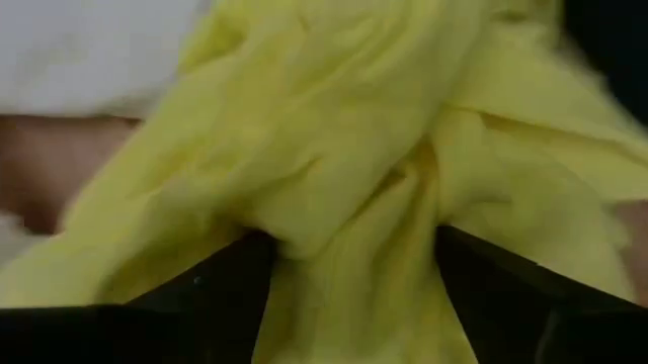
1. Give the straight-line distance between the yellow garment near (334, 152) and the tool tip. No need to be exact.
3 centimeters
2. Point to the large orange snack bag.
This image doesn't seem to have a large orange snack bag in it.
